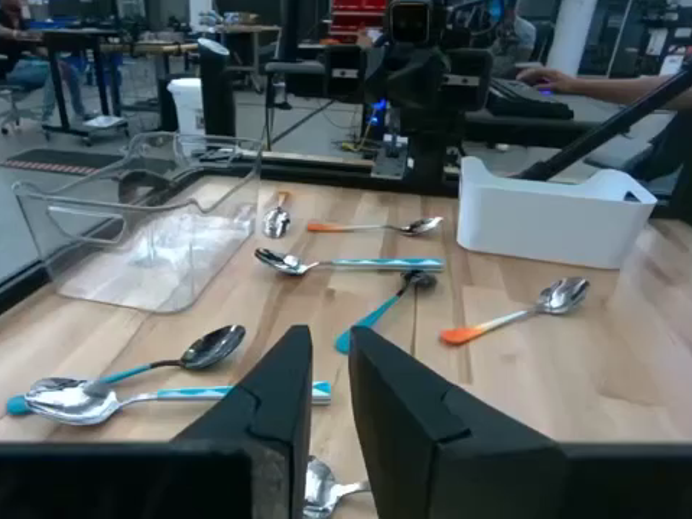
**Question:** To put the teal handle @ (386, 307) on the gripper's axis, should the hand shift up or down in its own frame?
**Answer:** down

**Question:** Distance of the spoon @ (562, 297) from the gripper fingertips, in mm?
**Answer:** 407 mm

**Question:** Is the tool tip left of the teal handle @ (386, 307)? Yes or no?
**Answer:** yes

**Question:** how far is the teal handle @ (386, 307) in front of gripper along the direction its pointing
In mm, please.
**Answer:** 296 mm

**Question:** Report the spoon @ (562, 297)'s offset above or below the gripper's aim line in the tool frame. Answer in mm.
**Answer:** 122 mm down

